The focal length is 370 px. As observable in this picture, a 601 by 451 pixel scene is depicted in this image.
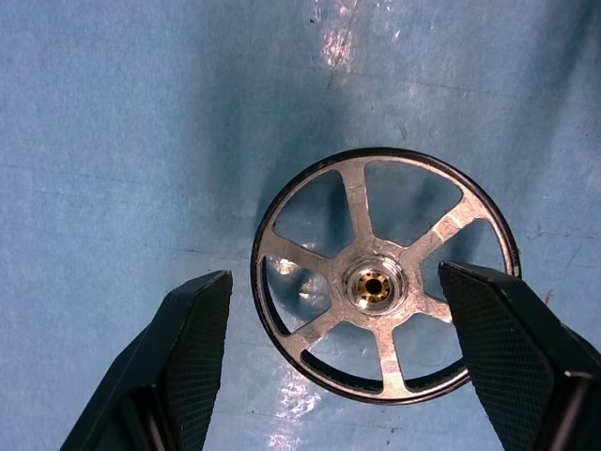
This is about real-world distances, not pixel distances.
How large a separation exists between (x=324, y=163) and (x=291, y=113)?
0.024 m

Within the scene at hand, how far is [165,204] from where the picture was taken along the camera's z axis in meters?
0.132

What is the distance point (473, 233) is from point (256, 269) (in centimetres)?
7.8

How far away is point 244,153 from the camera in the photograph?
0.414ft

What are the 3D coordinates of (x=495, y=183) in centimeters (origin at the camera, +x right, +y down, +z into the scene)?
(6.7, -1.5, 12.7)

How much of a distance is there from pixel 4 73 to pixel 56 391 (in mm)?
126

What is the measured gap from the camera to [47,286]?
0.463 feet

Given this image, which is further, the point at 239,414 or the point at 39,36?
the point at 239,414

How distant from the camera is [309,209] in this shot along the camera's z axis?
0.133 meters

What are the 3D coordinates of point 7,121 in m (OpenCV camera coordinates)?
(-0.102, -0.037, 0.125)

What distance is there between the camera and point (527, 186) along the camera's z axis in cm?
12.8

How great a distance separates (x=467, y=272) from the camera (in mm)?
96

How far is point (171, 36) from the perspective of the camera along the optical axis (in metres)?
0.116

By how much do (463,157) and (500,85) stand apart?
25 mm

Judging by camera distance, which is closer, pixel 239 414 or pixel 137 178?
pixel 137 178

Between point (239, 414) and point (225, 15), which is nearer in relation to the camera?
point (225, 15)

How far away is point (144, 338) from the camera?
70 millimetres

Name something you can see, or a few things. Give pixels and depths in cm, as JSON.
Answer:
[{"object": "spoked rotor", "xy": [374, 287], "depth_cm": 11.0}]
